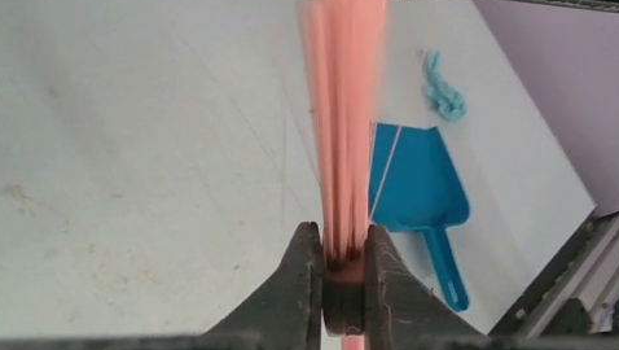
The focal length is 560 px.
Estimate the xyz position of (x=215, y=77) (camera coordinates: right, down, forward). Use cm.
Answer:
(-7.2, -7.6, 43.8)

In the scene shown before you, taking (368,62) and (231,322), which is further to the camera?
(368,62)

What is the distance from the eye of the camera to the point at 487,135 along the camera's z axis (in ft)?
2.032

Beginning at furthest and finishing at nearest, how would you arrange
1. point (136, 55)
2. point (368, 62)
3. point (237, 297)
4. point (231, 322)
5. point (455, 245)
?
point (455, 245) → point (136, 55) → point (237, 297) → point (368, 62) → point (231, 322)

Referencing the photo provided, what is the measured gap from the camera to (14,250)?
1.035 ft

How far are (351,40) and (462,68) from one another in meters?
0.581

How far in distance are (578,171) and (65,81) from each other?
655 mm

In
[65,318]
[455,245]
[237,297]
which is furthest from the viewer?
[455,245]

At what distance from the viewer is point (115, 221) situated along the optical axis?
35.2 cm

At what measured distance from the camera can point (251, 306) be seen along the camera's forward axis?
0.091 meters

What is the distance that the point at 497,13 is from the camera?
29.48 inches

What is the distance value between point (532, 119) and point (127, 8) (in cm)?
50.5

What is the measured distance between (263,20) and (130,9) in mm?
117

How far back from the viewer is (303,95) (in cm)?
48.2

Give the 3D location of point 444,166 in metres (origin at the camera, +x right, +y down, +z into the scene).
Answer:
(0.134, -0.008, 0.541)

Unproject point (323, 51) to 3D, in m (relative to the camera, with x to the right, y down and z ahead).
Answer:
(0.003, -0.023, 0.103)

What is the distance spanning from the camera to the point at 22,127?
0.343 meters

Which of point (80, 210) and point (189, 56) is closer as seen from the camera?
point (80, 210)

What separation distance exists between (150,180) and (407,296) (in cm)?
30.7

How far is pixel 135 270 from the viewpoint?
1.137 feet

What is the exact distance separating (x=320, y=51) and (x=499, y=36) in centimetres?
73.0

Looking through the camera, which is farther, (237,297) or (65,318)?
(237,297)

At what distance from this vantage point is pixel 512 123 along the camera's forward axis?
25.93 inches
